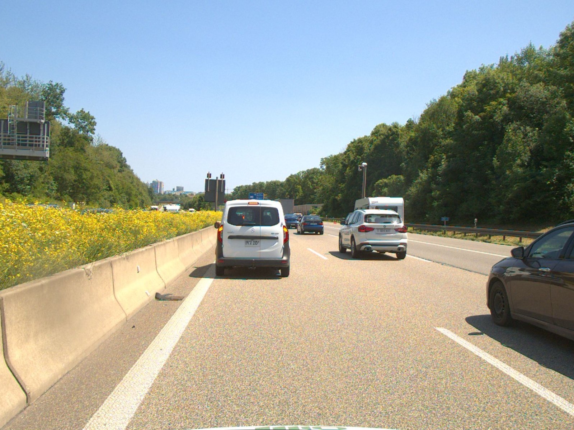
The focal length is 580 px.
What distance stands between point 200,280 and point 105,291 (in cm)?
552

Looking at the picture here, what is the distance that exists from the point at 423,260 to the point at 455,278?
5.38 m

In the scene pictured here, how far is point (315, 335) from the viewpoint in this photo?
7224 mm

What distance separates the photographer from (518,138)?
163 ft

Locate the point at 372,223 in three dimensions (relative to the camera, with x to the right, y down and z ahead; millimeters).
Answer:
(2858, 271, 19496)

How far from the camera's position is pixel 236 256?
13.1m

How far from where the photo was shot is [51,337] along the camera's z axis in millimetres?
5304

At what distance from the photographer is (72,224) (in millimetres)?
7699

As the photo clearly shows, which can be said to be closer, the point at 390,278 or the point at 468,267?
the point at 390,278

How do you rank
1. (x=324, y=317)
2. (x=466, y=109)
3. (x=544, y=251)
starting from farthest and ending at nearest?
1. (x=466, y=109)
2. (x=324, y=317)
3. (x=544, y=251)

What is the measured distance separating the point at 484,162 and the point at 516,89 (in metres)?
9.06

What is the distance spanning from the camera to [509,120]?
5540 cm

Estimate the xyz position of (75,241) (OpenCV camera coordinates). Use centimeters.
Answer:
(-245, 29, 664)

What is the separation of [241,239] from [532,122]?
59.2 meters

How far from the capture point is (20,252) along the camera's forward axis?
5087mm

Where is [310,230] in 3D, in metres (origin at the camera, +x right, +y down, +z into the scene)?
(1.70, 1.07, 42.26)

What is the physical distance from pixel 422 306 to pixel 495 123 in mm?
50341

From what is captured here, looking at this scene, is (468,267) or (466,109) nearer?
(468,267)

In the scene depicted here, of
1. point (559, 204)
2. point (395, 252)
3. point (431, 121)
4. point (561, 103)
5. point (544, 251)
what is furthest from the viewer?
point (431, 121)

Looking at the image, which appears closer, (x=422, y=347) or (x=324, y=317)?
(x=422, y=347)

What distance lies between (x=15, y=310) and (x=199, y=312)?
4.40 metres

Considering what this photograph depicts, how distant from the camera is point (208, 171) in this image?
5206 cm

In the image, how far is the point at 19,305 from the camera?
4.69 metres
